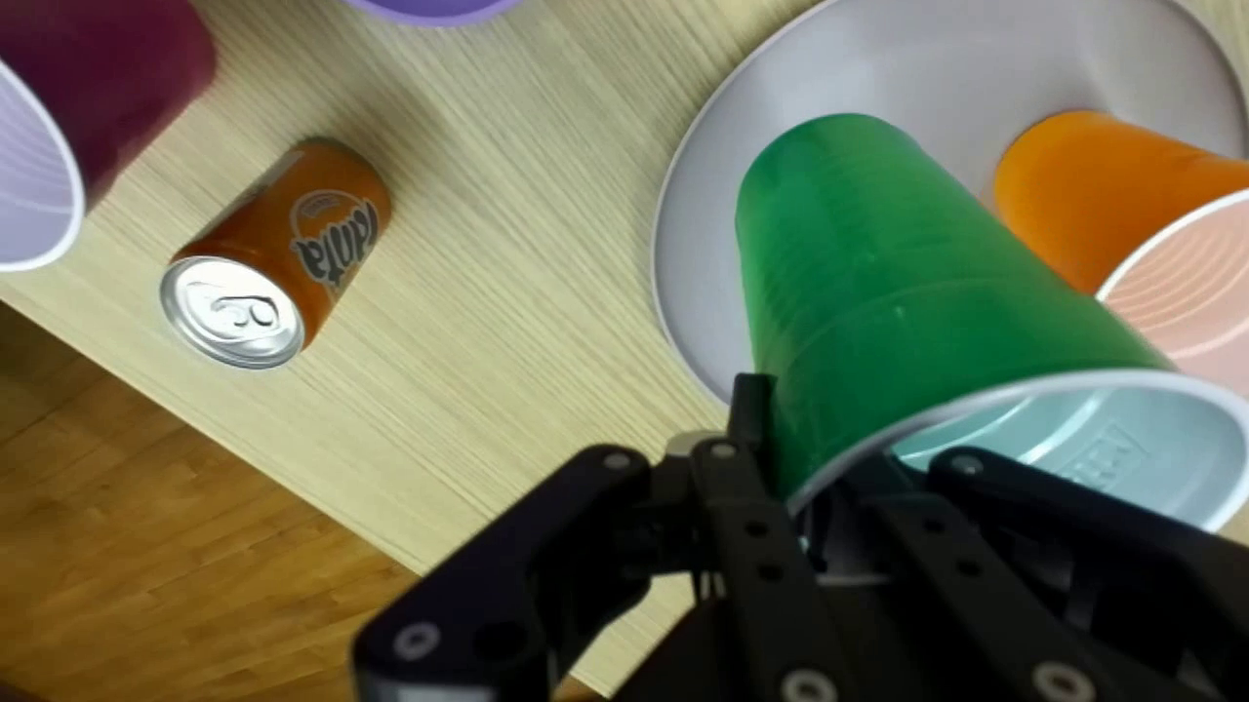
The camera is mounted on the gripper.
> Suppose you trimmed away the left half of the picture. Would most of the tapered green plastic cup remain? Format: JSON
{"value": "yes"}
> Assuming x increases rightward, does the tapered green plastic cup have a larger x-coordinate than the image's centre pixel? Format: JSON
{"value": "yes"}
